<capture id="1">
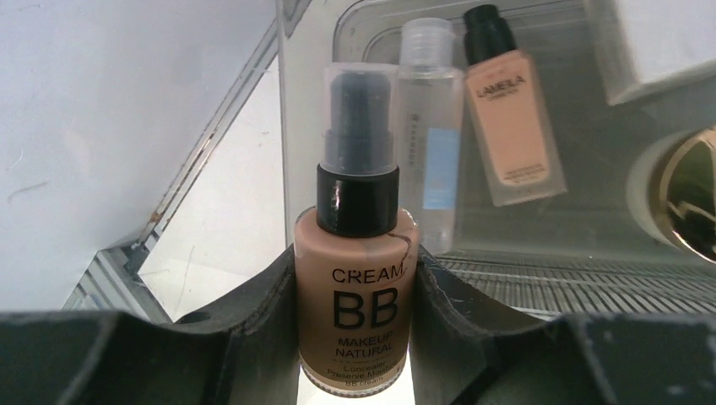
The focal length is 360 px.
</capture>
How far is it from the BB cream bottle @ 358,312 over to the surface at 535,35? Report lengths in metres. 0.281 m.
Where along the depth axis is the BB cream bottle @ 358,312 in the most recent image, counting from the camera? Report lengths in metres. 0.097 m.
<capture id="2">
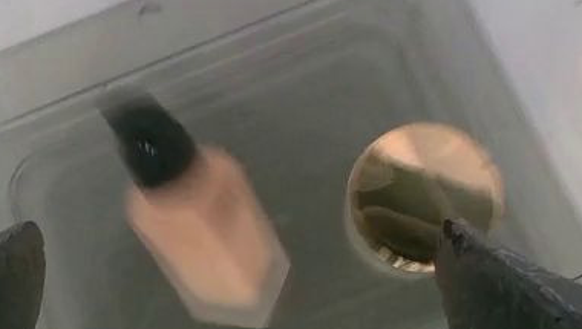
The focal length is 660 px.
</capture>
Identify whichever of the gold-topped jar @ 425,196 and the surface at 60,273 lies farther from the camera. The surface at 60,273.
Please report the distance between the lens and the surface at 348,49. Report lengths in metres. 0.390 m.
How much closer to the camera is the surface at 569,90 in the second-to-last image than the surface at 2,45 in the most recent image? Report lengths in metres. 0.177 m.
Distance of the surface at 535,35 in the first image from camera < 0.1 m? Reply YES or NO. NO.
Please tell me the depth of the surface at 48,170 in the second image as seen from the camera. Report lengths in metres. 0.402 m.
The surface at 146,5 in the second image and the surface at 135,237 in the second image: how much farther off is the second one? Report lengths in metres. 0.132 m.
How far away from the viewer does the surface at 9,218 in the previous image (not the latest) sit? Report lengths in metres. 0.371 m.
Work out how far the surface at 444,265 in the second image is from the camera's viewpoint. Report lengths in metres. 0.145 m.
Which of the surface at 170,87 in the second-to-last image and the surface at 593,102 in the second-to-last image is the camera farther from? The surface at 170,87 in the second-to-last image.
